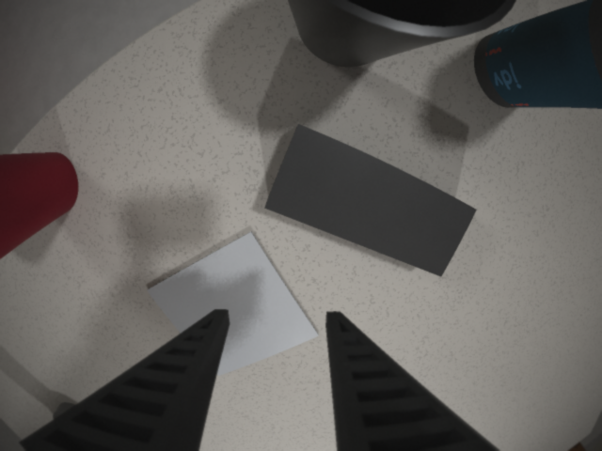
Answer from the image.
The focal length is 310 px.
> Tell me how much more distant the block near <368, 202> is than pixel <335, 54>.
A: 3cm B: 2cm
A
> The bottle near <546, 60> is how far from the camera?
A: 10cm B: 6cm C: 3cm
A
> The block near <368, 202> from the tile near <246, 298>, distance?
A: 11cm B: 15cm C: 21cm D: 30cm
A
> What is the depth separation between the cup near <33, 194> and the tile near <246, 298>, the farther of the two?
A: 19cm B: 12cm C: 5cm D: 8cm
D
> I need the actual distance from the cup near <33, 194> to the bottle near <546, 60>, not the on-screen one.
A: 43cm B: 28cm
B
> In this photo, does pixel <386, 215> lie less than 10cm from the point the shot was taken from?
A: No B: Yes
A
> Of pixel <60, 13> and pixel <361, 197>, which sits deeper in the scene?
A: pixel <361, 197> B: pixel <60, 13>
B
> Would you say pixel <71, 310> or pixel <250, 79> is farther from the camera?
A: pixel <71, 310> B: pixel <250, 79>
A
